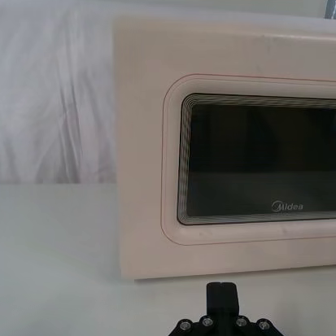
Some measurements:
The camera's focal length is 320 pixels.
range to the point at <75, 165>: 25.5in
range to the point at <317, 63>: 10.3in
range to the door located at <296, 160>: 12.0in
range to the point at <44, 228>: 17.9in
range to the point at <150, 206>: 11.6in
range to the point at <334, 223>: 13.1in
